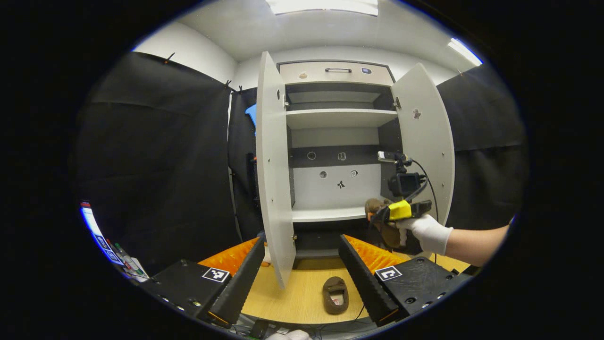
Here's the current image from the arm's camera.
- distance camera point [285, 272]
Use centimeters. Digits only.
= 33.9
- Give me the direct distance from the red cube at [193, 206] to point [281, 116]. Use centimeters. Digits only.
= Not in this picture
- Between the shoe cabinet at [337, 189] and point [218, 122], which is nearer the lens?
= shoe cabinet at [337, 189]
